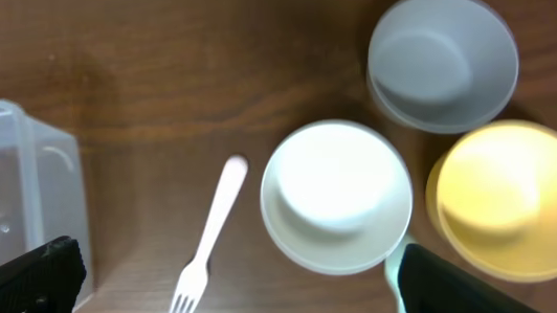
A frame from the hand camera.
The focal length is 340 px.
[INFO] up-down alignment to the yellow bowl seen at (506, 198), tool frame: down by 0.10m
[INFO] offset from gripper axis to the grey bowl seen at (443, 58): right by 0.20m, up by 0.01m
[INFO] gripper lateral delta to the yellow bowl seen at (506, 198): right by 0.24m
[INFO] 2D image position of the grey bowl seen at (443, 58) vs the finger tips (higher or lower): higher
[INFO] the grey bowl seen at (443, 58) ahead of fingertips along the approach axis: 0.25m
